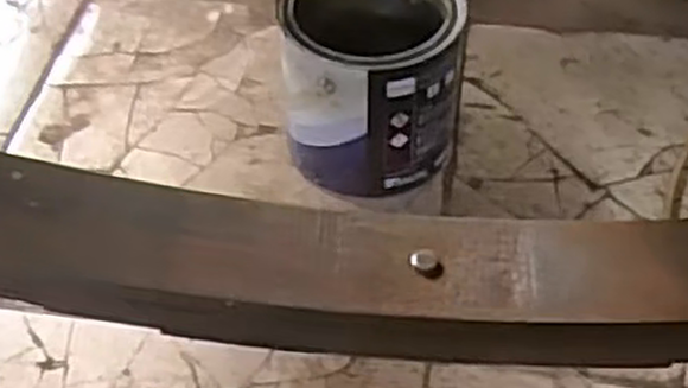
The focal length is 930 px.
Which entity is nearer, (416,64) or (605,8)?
(416,64)

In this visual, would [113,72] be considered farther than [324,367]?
Yes

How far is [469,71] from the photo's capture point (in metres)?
0.877

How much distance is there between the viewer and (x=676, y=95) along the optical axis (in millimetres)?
841

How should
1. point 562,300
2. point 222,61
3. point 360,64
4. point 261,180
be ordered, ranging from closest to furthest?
point 562,300 → point 360,64 → point 261,180 → point 222,61

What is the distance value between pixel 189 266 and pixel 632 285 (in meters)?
0.208

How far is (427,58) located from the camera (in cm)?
69.2

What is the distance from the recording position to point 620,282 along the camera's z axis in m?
0.439

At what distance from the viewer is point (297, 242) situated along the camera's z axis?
1.488ft

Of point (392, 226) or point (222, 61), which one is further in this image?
point (222, 61)

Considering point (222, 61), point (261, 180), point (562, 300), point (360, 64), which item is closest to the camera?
point (562, 300)

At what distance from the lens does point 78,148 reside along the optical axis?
0.821m

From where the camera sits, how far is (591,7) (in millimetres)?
914

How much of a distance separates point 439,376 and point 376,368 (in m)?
0.047

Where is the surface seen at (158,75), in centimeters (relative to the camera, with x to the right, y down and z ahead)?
(-17.2, -11.0, 87.7)

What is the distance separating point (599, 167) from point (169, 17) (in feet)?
1.438

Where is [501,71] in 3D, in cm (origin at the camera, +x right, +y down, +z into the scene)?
(14.8, -11.5, 87.4)

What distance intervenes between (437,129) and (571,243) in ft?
1.022

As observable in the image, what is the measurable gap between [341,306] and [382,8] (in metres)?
0.430

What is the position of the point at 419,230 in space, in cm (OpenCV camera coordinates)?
(3.8, 1.8, 46.6)

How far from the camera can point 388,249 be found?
45.5cm

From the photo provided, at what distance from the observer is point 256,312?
432 millimetres

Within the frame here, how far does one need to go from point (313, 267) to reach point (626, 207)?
1.359 feet
